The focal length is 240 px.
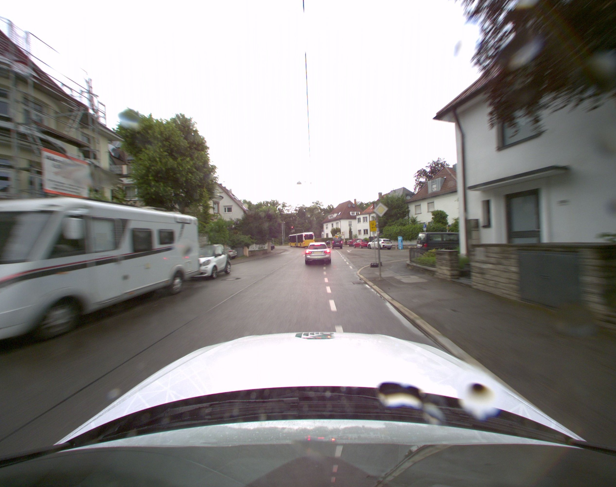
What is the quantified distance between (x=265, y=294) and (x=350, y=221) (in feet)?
209

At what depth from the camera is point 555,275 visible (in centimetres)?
421

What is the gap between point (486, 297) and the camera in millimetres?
5542

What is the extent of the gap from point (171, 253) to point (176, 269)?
0.55 m

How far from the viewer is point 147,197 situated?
1986cm

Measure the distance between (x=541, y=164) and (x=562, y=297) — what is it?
5.04 metres

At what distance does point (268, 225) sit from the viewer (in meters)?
36.6

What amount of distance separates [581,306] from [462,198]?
6.50m

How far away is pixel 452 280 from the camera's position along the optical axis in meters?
7.61

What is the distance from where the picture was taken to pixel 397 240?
122 feet

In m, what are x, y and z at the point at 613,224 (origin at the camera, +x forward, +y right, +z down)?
(5.68, 7.54, -0.47)

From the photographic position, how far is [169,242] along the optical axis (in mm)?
7359

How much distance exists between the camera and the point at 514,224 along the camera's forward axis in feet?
26.1

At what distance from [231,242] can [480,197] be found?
26107mm

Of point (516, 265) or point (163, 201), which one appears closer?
point (516, 265)

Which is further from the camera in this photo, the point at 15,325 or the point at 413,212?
the point at 413,212

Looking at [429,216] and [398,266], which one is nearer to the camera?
[398,266]

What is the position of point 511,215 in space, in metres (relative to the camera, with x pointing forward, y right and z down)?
(7.97, 6.99, -0.96)

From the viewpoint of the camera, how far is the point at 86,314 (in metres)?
4.57

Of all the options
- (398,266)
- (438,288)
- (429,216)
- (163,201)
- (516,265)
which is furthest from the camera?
(429,216)

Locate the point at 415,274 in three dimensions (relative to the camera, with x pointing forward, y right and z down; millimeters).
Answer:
(9578, 4389, 1262)

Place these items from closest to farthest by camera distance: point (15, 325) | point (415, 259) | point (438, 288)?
1. point (15, 325)
2. point (438, 288)
3. point (415, 259)

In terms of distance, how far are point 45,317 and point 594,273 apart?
29.1ft
